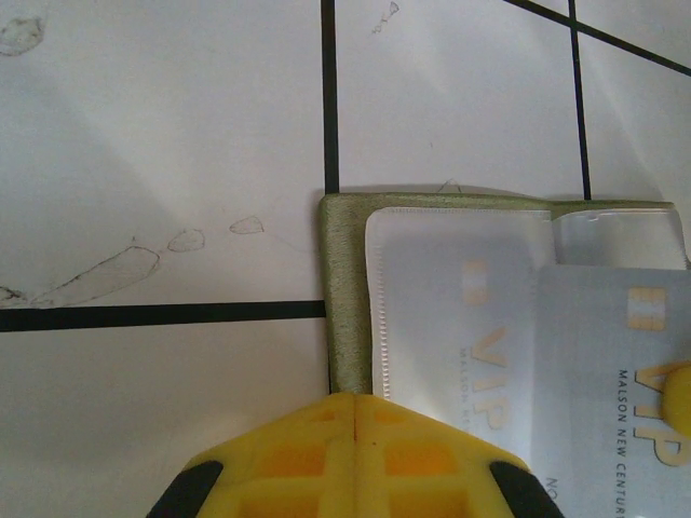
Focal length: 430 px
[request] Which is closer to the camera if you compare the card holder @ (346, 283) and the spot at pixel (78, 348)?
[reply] spot at pixel (78, 348)
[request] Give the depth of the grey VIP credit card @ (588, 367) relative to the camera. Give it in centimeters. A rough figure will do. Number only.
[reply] 11
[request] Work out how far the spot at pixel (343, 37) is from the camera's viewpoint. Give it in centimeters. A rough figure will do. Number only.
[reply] 11
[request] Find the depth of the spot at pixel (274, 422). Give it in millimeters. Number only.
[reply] 77
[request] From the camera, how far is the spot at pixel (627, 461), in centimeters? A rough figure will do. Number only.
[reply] 11
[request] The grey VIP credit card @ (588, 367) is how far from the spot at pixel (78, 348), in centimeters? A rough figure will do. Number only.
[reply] 12
